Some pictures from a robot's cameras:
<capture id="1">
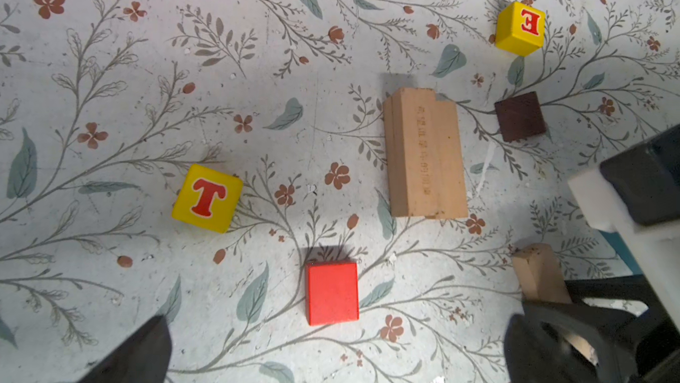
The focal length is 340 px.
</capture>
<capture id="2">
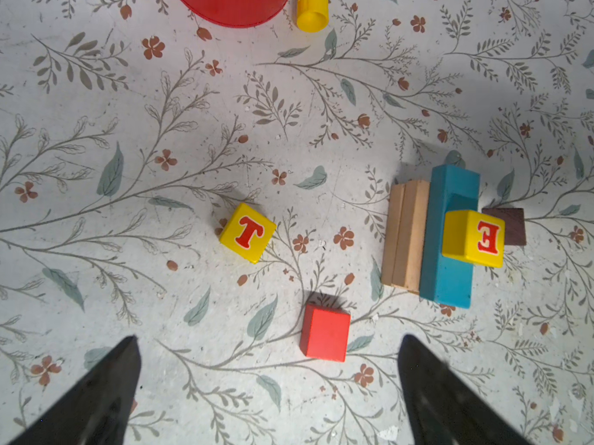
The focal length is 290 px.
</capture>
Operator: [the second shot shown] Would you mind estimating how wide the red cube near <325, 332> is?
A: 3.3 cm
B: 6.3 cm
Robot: A
